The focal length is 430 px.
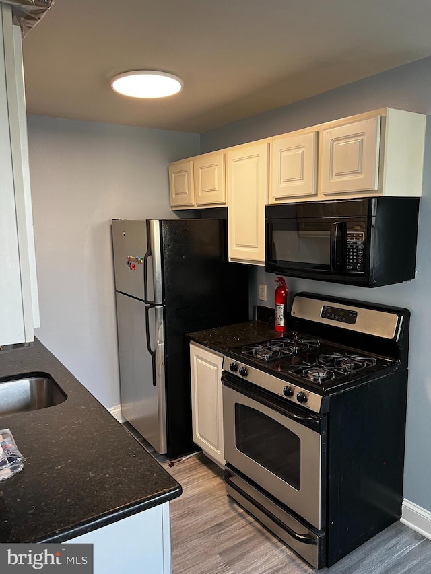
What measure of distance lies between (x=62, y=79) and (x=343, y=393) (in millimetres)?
2053

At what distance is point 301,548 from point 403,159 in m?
1.89

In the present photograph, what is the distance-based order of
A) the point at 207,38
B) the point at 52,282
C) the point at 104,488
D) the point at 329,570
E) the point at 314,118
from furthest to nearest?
the point at 52,282
the point at 314,118
the point at 329,570
the point at 207,38
the point at 104,488

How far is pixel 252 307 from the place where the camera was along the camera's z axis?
128 inches

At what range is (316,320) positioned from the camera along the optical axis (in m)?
2.57

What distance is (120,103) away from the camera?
2609 mm

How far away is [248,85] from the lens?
2.29m

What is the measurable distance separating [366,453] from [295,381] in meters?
0.53

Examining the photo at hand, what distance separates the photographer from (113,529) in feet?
3.63

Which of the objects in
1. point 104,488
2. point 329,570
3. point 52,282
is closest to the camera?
point 104,488

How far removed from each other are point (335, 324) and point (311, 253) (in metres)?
0.51

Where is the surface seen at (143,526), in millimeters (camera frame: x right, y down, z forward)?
(-195, 645, 1148)

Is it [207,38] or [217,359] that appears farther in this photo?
[217,359]

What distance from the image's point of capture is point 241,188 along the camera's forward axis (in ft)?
8.68

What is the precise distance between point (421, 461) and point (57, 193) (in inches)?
112

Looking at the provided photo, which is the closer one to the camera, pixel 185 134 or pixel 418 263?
pixel 418 263

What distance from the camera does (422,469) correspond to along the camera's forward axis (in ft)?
7.22

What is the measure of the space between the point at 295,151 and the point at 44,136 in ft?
5.99

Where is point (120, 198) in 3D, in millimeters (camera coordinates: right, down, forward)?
(-737, -693, 3326)

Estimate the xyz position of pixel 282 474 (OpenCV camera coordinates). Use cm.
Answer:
(33, 93, 212)

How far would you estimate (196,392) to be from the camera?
9.30 feet

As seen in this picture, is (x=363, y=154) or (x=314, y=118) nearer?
(x=363, y=154)

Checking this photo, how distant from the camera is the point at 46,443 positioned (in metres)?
1.41
